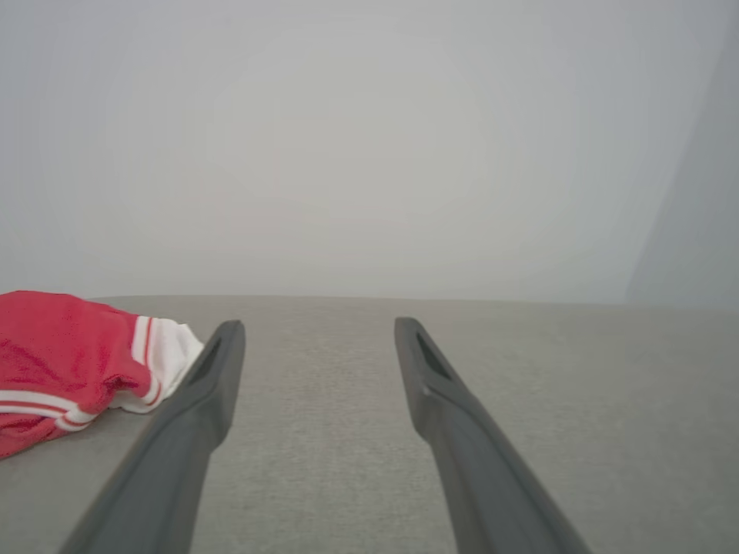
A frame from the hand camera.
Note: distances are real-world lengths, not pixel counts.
The Euclidean distance from pixel x=165, y=135 to pixel x=616, y=334 measures 23.9 inches.
The difference in camera distance, pixel x=165, y=135 minus pixel x=26, y=426, is 10.7 inches.
Of the two, pixel x=297, y=225 and pixel x=41, y=522, the one nearest the camera is pixel x=41, y=522.
Between pixel x=616, y=334 and pixel x=598, y=68, the one lying at greater depth is pixel x=598, y=68.
The z-distance from the camera to pixel x=135, y=151 is 19.7 inches.
The actual distance between pixel x=297, y=225 and pixel x=26, y=426 is close to 16.6 inches.
